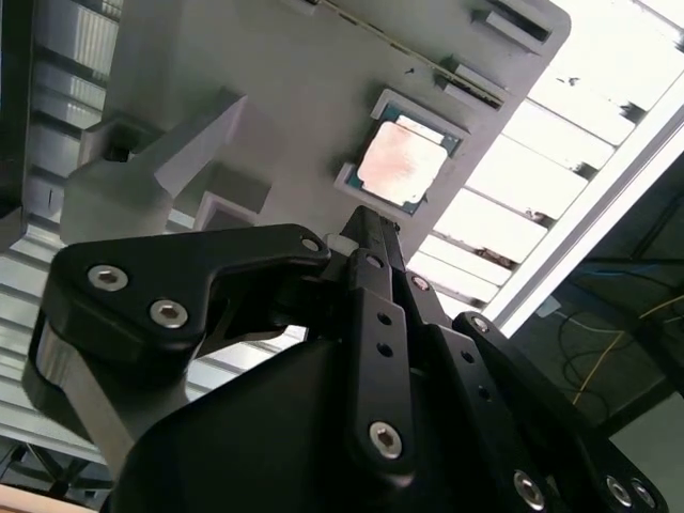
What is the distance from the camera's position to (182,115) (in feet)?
0.83

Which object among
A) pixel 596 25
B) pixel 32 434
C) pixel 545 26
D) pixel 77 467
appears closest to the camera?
pixel 545 26

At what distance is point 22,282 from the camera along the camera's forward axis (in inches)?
13.12

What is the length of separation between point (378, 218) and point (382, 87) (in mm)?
109

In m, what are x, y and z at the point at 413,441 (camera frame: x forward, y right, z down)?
(0.067, 0.011, 0.030)

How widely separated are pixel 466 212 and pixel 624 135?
103 mm

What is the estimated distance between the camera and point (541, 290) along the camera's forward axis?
31.5 cm

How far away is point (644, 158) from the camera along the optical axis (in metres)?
0.26

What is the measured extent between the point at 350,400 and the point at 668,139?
11.15 inches

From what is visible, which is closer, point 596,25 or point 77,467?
point 596,25

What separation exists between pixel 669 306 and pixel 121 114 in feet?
5.08

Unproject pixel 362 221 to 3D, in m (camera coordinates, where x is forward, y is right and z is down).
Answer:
(0.158, 0.008, -0.012)

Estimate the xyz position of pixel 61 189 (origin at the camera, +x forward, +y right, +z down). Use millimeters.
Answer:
(290, -193, -44)

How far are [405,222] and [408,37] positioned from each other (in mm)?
111

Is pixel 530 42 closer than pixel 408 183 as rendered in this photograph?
Yes

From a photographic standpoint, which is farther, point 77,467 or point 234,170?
point 77,467

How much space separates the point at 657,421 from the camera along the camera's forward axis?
1.50 meters

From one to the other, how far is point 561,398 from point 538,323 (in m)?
1.40

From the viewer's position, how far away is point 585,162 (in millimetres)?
265

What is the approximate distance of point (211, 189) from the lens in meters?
0.24

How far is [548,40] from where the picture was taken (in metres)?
0.20

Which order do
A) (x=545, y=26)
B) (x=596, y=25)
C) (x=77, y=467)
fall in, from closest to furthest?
(x=545, y=26) → (x=596, y=25) → (x=77, y=467)

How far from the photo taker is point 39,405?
8.4 centimetres
